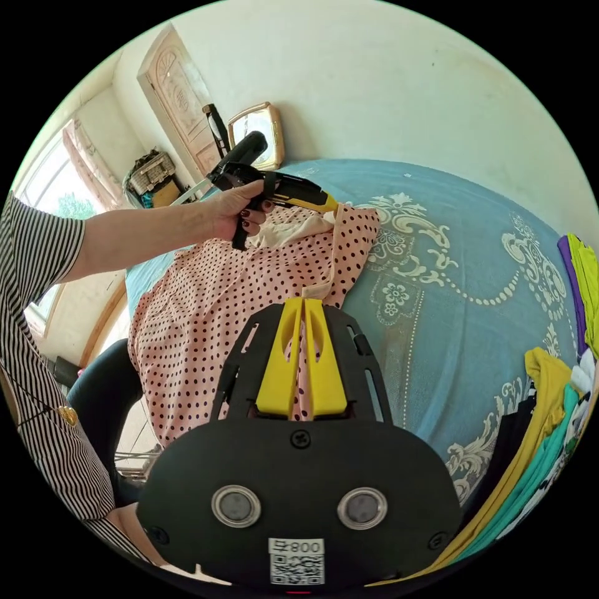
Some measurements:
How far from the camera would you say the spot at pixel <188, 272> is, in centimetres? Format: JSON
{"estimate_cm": 32.4}
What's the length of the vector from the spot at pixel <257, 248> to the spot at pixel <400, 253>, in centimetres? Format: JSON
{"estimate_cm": 24.0}
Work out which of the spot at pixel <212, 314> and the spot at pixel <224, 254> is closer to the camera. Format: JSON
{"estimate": "spot at pixel <212, 314>"}
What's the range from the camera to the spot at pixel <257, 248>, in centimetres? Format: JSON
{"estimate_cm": 30.5}
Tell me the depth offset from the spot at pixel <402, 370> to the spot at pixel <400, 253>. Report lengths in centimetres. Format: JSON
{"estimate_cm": 7.6}
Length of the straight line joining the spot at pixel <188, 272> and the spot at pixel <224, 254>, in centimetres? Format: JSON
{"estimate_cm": 9.3}
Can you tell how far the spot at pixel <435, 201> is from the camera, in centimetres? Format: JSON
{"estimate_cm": 25.3}
